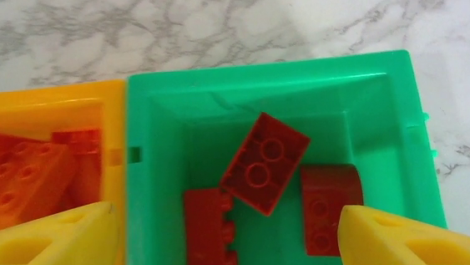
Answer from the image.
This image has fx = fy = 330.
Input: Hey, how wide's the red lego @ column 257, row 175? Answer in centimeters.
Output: I'd put it at 3.2 centimeters.
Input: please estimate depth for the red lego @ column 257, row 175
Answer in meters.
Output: Somewhere near 0.181 meters.
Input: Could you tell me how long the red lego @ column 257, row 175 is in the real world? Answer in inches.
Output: 1.9 inches.
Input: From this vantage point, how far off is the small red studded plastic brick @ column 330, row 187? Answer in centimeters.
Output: The camera is 17.9 centimeters from the small red studded plastic brick @ column 330, row 187.
